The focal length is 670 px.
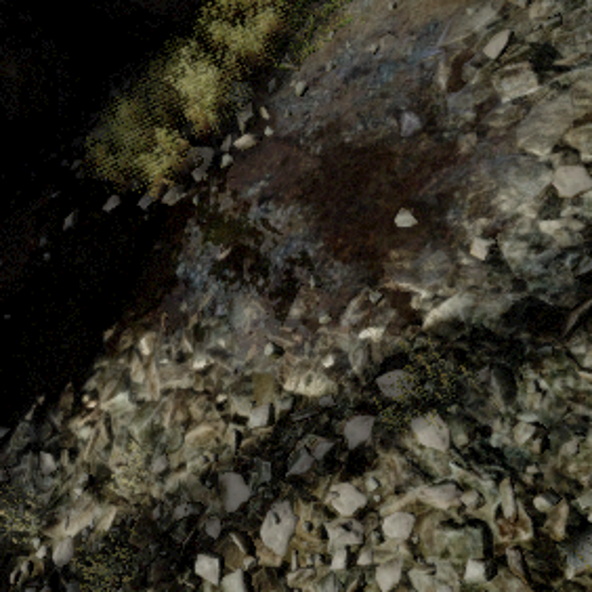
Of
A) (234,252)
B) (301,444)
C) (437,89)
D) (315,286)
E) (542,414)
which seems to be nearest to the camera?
(542,414)

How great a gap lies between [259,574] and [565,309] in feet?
5.44

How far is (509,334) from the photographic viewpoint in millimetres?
2752

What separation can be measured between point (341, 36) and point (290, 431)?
2.50 metres

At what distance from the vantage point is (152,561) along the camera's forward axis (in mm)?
3123

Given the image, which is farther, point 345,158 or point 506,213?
point 345,158

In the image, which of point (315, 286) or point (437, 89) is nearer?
point (315, 286)

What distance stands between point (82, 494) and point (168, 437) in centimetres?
64

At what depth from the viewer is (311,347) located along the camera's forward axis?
3.24 metres

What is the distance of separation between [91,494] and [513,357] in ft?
7.56

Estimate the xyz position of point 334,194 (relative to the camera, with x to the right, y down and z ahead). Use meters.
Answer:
(0.19, -0.53, 3.64)

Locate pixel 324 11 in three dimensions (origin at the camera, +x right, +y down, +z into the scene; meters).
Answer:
(0.16, -1.79, 4.45)

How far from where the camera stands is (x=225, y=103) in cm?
438

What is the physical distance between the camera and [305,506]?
2846mm

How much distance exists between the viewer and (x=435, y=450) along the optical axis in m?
2.67

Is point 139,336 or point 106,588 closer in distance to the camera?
point 106,588

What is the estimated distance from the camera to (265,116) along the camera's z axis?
4.26 meters

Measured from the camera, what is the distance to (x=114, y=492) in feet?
11.4

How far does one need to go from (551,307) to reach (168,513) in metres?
1.98

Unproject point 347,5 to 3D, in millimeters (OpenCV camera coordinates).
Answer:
(302, -1786, 4347)

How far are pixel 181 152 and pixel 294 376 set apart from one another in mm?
1953

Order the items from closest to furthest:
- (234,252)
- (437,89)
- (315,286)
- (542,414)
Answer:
(542,414)
(315,286)
(437,89)
(234,252)

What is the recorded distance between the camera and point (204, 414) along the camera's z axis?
339cm
